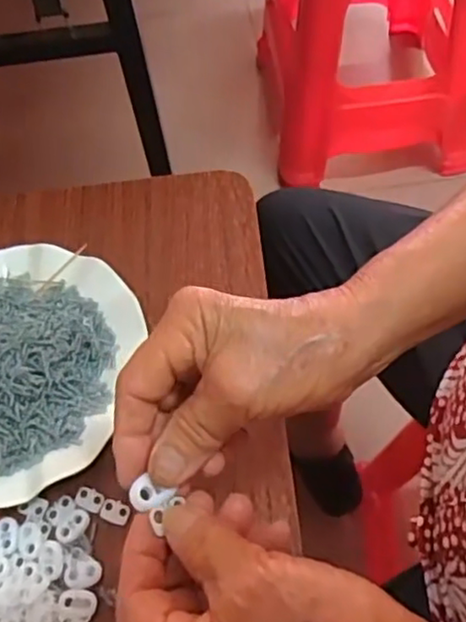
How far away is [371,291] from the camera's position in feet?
0.937

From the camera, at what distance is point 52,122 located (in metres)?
1.684

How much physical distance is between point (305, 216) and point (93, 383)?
0.240 metres

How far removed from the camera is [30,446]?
17.51 inches

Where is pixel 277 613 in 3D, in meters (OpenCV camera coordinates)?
(0.015, 0.102, 0.237)

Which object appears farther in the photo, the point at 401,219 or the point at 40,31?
the point at 40,31

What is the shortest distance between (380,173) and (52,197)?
770mm

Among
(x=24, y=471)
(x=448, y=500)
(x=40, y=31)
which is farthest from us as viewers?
(x=40, y=31)

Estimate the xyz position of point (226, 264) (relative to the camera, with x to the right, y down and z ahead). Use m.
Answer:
(-0.005, -0.039, 0.530)

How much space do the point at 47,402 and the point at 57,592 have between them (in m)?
0.117

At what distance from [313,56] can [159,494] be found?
84.9 centimetres

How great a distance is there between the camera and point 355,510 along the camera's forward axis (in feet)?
2.878

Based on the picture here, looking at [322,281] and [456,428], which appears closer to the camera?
[456,428]

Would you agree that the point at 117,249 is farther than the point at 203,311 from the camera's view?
Yes

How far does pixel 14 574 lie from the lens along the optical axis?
1.385ft

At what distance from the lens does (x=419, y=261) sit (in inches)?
11.58

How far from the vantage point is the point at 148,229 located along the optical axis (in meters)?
0.548

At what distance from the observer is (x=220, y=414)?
276 mm

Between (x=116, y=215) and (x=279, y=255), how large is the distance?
5.96 inches

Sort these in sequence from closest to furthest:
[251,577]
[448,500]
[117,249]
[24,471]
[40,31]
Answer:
[251,577] < [448,500] < [24,471] < [117,249] < [40,31]

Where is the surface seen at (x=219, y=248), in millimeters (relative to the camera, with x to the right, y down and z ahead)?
(-11, -53, 537)

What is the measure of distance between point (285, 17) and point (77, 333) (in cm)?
94.3

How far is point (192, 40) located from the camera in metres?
1.697
